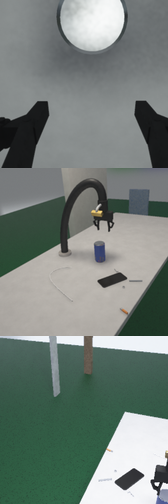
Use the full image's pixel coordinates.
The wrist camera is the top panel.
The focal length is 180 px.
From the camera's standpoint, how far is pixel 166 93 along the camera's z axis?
12.58 inches

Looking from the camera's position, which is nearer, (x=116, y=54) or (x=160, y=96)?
(x=116, y=54)

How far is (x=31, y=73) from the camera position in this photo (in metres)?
0.311

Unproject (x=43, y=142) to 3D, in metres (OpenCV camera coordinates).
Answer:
(-0.082, 0.121, 0.368)

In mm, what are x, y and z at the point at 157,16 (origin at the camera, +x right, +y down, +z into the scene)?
(115, -105, 271)

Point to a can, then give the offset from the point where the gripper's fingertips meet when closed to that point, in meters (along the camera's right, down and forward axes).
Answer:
[92,24], offset (0.002, -0.073, 0.030)

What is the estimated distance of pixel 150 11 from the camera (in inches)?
10.55

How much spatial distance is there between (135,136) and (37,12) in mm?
293

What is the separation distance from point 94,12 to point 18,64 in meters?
0.192

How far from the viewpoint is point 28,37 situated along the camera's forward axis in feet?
0.946

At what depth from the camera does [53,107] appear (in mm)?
336

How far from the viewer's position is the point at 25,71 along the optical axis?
1.017 feet

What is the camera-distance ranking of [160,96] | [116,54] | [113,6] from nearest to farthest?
[113,6] → [116,54] → [160,96]

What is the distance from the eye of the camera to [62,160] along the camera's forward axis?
0.385 metres

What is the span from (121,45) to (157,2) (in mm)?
82

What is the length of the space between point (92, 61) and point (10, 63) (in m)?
0.139

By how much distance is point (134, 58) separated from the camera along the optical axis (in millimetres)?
296

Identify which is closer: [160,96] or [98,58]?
[98,58]
